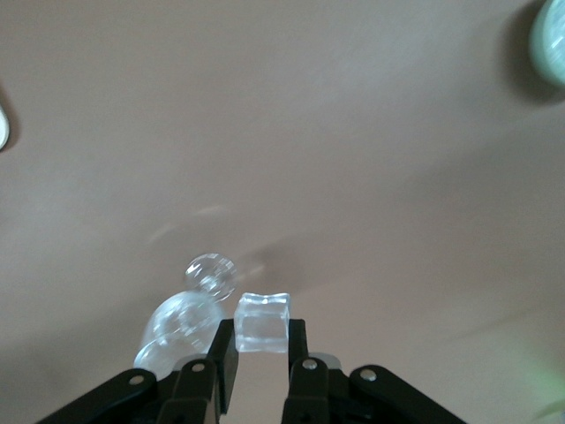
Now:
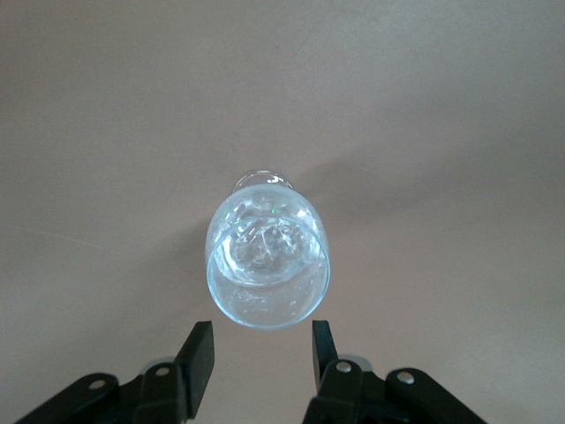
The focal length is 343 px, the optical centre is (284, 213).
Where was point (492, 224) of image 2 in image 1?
[393, 295]
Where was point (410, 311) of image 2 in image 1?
hidden
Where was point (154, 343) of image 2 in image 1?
hidden
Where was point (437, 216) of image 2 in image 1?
[349, 288]
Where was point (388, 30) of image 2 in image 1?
[306, 152]
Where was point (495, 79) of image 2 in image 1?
[391, 187]
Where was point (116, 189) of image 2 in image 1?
[100, 264]
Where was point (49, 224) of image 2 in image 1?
[49, 288]
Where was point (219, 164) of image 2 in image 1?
[177, 247]
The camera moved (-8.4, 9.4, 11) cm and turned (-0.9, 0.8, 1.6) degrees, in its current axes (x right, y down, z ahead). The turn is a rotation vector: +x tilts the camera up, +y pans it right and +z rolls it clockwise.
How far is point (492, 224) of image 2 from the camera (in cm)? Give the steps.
Match in image 1: (393, 295)
Lens distortion: small
Without the rotation = (393, 295) rotated by (0.9, -0.8, -1.6) degrees = (390, 286)
Disparity in x = 390 - 492 = -102 px
Pixels from centre = 390 - 284 = 106 px
Depth = (focal length · move right - pixels from centre · move ahead) / disparity = (343 · (-8.4) - 106 · 11) / (-102) = (-2881.2 - 1166) / (-102) = -4047.2 / (-102) = 39.7 cm
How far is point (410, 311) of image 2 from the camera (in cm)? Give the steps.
Match in image 1: hidden, so can't triangulate
Depth by eye ≈ 40.6 cm
